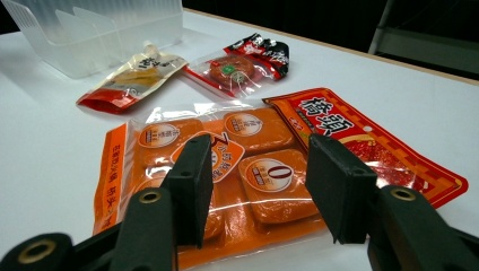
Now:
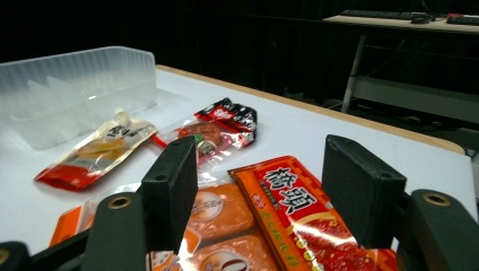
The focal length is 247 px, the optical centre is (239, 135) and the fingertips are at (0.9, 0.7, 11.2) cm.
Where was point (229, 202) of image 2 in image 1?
[269, 123]
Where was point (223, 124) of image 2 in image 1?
[254, 58]
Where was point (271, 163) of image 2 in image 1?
[305, 93]
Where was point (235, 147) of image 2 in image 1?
[269, 78]
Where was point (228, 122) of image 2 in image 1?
[259, 56]
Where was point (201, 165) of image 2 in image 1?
[235, 94]
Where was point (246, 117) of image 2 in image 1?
[278, 52]
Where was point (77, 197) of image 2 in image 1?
[119, 118]
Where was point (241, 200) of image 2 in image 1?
[280, 121]
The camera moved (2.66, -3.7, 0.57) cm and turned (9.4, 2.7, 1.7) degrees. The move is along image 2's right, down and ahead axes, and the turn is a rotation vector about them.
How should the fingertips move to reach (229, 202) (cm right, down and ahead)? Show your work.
Match in image 1: (269, 123)
Lens distortion: small
Without the rotation = (269, 123) rotated by (-9.4, -2.7, -1.7) degrees = (258, 163)
Shift in y = 163 - 202 = -39 px
Pixels from centre = 163 - 135 = 28 px
Depth = (focal length * move down - pixels from centre * move ahead) / shift = (247 * (-3.7) - 28 * 0.57) / (-39) = (-913.9 - 15.96) / (-39) = -929.86 / (-39) = 23.8 cm
Right of the camera = (x - centre x) * depth / focal length = (229 - 239) * 23.8 / 247 = -1.0 cm
Down from the camera = (y - centre y) * depth / focal length = (202 - 135) * 23.8 / 247 = 6.5 cm
From the fingertips = (right, down, depth) - fingertips = (-1.0, 6.5, 23.8) - (0.9, 0.7, 11.2) = (-1.9, 5.8, 12.6) cm
Would the fingertips close on that exact spot? no
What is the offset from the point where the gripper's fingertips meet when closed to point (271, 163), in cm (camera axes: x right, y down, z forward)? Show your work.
Match in image 1: (305, 93)
Lens distortion: small
Without the rotation = (305, 93) rotated by (-9.4, -2.7, -1.7) degrees = (291, 132)
Shift in y = 132 - 163 = -31 px
Pixels from centre = 132 - 135 = -3 px
Depth = (focal length * move down - pixels from centre * move ahead) / shift = (247 * (-3.7) - (-3) * 0.57) / (-31) = (-913.9 - (-1.71)) / (-31) = -912.19 / (-31) = 29.4 cm
Right of the camera = (x - centre x) * depth / focal length = (271 - 239) * 29.4 / 247 = 3.8 cm
Down from the camera = (y - centre y) * depth / focal length = (163 - 135) * 29.4 / 247 = 3.3 cm
From the fingertips = (right, down, depth) - fingertips = (3.8, 3.3, 29.4) - (0.9, 0.7, 11.2) = (2.9, 2.6, 18.2) cm
Would the fingertips close on that exact spot? no
